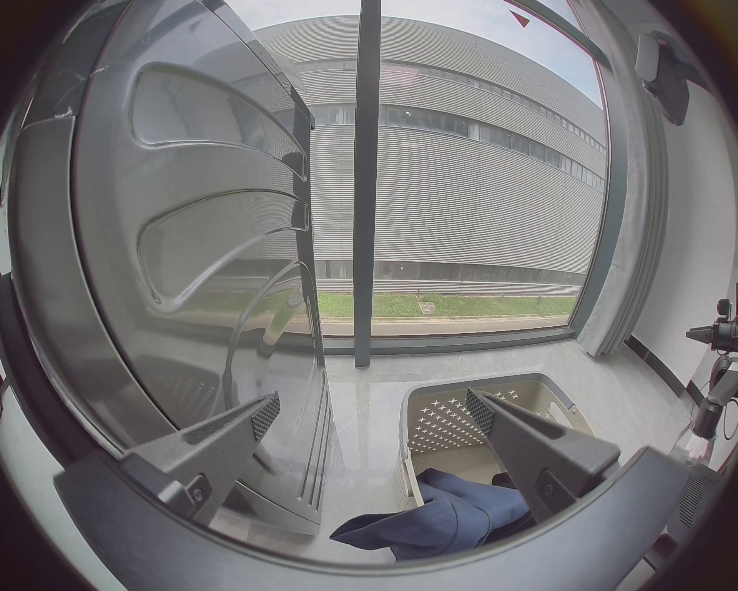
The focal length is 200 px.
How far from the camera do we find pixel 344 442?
549 mm

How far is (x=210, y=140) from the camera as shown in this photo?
0.086m

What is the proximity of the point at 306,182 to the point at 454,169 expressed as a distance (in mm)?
638

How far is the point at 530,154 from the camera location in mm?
614

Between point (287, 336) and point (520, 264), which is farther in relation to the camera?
point (520, 264)

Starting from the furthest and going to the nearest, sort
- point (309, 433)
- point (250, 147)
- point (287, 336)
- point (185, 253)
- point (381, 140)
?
1. point (381, 140)
2. point (309, 433)
3. point (287, 336)
4. point (250, 147)
5. point (185, 253)

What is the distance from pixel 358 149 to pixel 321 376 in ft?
2.067

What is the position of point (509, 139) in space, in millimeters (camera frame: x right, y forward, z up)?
(592, 594, 653)

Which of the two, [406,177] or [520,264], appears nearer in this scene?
[406,177]

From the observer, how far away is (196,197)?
0.089m

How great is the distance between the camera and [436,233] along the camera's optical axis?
30.63 inches

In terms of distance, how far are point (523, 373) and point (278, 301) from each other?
1.653 feet

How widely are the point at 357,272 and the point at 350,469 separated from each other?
0.619 meters

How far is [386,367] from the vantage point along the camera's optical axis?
86.3cm

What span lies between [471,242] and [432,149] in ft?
1.360

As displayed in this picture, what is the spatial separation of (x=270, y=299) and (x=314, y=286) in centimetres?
19.0

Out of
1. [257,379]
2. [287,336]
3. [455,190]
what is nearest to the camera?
[257,379]

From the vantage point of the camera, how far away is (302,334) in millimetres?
317

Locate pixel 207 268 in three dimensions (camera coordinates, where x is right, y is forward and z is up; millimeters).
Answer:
(-103, 107, 17)

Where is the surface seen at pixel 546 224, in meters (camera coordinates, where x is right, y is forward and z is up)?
(0.881, 0.755, 0.350)

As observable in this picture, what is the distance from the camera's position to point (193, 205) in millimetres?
88

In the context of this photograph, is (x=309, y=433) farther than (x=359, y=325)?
No

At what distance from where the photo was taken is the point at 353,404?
2.246 feet
